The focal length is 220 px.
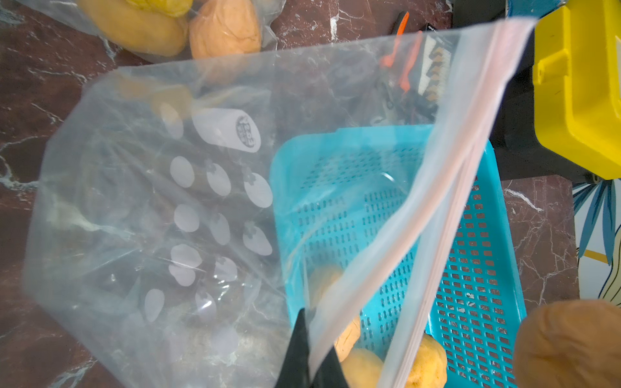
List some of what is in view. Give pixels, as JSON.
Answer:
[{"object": "empty clear zipper bag", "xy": [151, 218]}]

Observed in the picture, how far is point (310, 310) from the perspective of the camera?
91 mm

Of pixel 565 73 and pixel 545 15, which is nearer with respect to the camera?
pixel 565 73

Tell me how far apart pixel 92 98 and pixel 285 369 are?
289 millimetres

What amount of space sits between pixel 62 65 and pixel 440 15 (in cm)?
56.1

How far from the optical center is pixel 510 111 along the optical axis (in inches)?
10.62

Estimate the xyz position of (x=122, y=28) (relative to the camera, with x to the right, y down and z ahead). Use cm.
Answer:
(-16.5, -13.6, 19.1)

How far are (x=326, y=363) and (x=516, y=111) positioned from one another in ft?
1.137

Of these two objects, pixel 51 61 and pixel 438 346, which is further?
pixel 438 346

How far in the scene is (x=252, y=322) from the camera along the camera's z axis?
0.228 metres

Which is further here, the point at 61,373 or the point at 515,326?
the point at 515,326

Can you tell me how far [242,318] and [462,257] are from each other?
27.9 centimetres

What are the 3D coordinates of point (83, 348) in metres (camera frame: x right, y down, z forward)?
(-0.202, 0.130, 0.194)

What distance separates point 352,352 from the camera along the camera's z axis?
0.811ft

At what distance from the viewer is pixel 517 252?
41.7 cm

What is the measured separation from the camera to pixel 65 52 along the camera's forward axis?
0.210m

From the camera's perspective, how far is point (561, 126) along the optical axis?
0.223 m

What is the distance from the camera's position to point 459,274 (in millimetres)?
288
